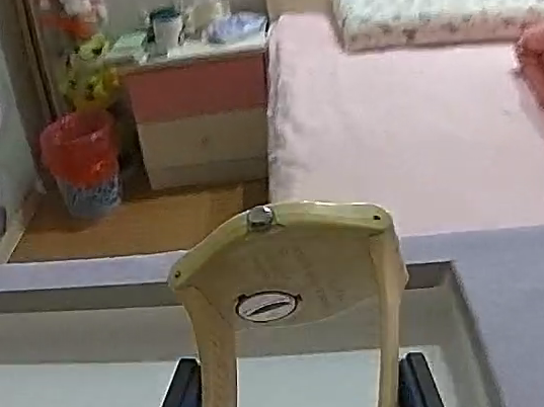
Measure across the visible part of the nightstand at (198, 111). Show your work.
Actual span ≈ 47.5 cm
Edge pixels: (191, 41), (207, 184)
Apparent span = √((207 - 191)² + (184 - 41)²) = 144 px
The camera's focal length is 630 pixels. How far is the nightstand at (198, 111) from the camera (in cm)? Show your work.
Distance from the camera = focal length × actual span / apparent span = 630 × 47.5 / 144 = 207.8 cm
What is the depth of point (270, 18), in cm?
204.9
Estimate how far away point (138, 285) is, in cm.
32.6
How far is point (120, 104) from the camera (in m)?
2.057
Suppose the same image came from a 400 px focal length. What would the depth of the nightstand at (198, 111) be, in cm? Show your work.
Distance from the camera = focal length × actual span / apparent span = 400 × 47.5 / 144 = 131.9 cm
